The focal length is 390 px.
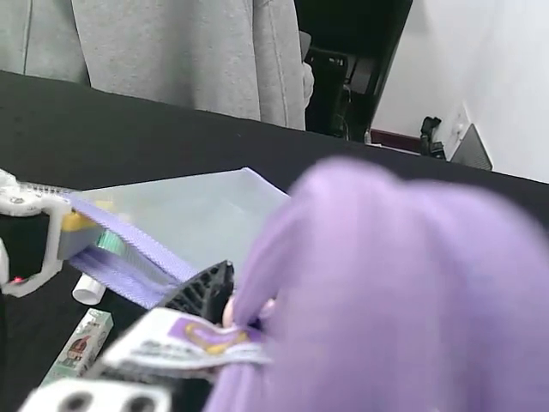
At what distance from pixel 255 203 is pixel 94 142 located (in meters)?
0.186

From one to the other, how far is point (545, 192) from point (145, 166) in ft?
1.373

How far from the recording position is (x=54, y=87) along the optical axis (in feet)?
1.574

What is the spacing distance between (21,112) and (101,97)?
86mm

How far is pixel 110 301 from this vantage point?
28.8 cm

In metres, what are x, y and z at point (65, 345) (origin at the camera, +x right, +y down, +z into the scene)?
(-0.132, 0.093, 0.252)

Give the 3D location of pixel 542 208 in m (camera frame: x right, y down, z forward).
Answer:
(0.276, 0.007, 0.394)

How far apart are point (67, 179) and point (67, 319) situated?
0.148 m

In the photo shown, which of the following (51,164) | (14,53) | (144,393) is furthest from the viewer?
(14,53)

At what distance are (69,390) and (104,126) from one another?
0.384m

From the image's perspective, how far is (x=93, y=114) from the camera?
44.4 cm

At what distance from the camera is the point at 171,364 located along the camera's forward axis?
0.109 metres

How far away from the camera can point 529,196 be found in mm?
406

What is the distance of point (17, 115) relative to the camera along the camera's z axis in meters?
0.433

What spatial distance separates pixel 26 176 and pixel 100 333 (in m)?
0.192

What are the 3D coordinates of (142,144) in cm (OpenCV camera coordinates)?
(-13.5, -6.0, 41.4)

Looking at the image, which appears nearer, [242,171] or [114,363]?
[114,363]

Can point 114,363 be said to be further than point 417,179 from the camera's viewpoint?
No

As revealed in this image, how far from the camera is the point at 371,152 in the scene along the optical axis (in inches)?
17.27

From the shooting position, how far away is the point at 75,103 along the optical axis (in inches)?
18.01

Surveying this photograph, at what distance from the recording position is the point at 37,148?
0.396m

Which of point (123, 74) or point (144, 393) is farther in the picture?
point (123, 74)

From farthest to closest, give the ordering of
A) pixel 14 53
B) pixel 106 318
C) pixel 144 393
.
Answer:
1. pixel 14 53
2. pixel 106 318
3. pixel 144 393
